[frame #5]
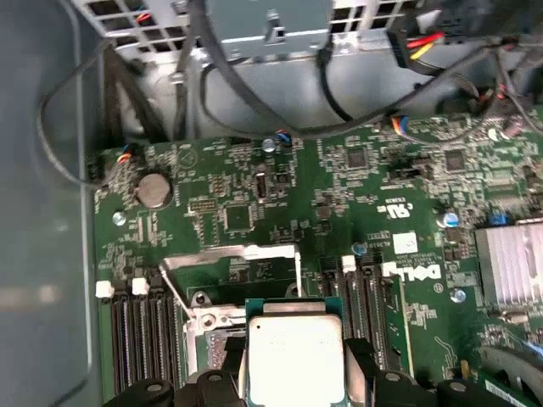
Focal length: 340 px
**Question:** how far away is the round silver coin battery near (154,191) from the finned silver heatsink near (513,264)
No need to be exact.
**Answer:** About 21 centimeters

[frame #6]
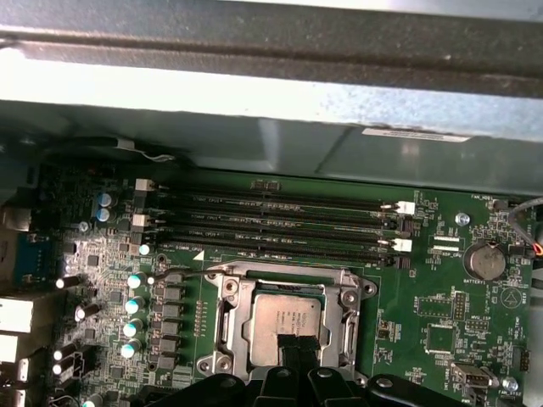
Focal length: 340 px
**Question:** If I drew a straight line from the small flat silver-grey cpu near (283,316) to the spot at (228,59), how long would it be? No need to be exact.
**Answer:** About 16 centimeters

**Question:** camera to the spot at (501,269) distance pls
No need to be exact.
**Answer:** About 19 centimeters

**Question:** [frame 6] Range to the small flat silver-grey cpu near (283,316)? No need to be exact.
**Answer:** About 19 centimeters

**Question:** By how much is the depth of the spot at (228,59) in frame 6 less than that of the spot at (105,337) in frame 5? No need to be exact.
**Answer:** 14 centimeters

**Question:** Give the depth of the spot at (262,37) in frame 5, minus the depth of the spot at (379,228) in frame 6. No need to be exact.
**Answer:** -7 centimeters

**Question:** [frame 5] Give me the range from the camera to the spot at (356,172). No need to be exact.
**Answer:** About 20 centimeters

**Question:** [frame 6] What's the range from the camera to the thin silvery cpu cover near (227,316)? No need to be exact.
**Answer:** About 20 centimeters

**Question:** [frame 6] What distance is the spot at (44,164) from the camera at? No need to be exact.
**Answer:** About 20 centimeters

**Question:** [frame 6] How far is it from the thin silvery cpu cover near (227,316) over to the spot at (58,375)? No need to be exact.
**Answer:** About 11 centimeters

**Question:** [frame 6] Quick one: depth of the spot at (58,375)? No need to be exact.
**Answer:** About 20 centimeters

